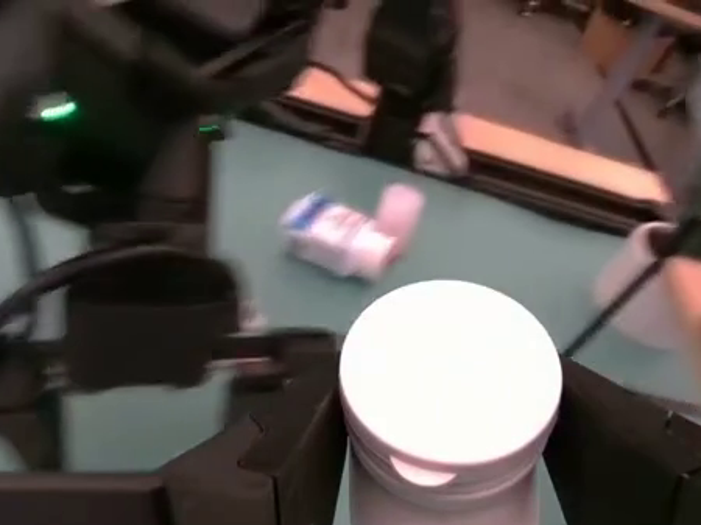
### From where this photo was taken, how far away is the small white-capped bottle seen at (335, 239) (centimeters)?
39.1 centimeters

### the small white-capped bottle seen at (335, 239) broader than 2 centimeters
Yes

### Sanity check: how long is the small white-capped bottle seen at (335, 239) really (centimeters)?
9.1 centimeters

